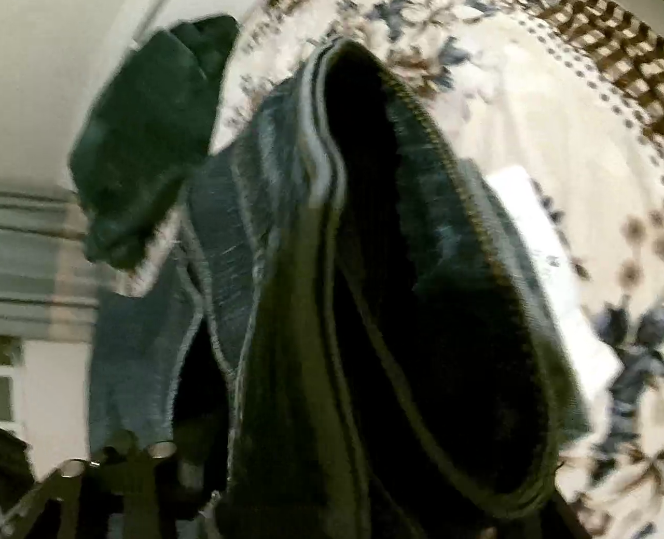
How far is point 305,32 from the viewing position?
22.68 inches

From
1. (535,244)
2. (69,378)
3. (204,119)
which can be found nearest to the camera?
(535,244)

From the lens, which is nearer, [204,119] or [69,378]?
[204,119]

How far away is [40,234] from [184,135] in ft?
3.757

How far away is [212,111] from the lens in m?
0.727

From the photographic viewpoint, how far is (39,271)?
1029mm

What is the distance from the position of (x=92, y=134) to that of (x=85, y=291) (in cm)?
79.6

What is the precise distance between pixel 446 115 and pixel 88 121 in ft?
3.739

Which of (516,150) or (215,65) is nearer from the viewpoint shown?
(516,150)

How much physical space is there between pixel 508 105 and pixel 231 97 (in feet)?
2.386

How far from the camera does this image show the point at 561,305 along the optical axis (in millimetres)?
217

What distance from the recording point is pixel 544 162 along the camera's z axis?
241 mm

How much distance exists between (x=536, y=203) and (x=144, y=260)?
100.9 cm

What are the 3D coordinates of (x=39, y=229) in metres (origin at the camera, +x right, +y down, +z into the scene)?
(-1.454, -0.257, 1.092)

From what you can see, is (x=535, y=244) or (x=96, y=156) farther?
(x=96, y=156)

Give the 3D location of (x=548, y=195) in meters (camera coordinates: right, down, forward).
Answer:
(0.199, -0.073, 0.237)

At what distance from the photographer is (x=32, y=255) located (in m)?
1.023

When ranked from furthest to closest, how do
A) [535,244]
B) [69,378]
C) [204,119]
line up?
[69,378] > [204,119] > [535,244]

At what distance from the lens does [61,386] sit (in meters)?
0.956

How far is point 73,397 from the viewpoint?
0.974 m

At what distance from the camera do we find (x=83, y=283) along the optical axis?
3.925 feet

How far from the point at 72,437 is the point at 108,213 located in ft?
3.203

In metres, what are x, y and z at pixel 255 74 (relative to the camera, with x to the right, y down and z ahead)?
(-0.179, -0.507, 0.690)
